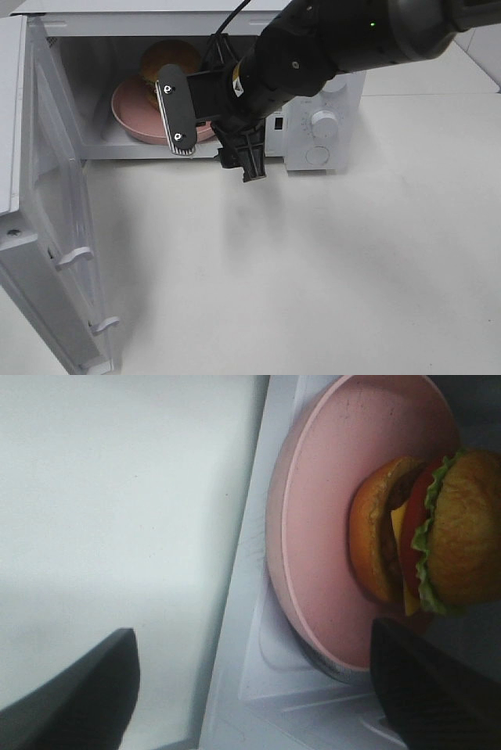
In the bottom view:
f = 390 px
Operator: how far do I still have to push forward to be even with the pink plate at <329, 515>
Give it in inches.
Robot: It's 6.7 in.
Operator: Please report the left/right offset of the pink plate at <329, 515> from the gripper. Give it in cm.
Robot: About 5.5 cm to the right.
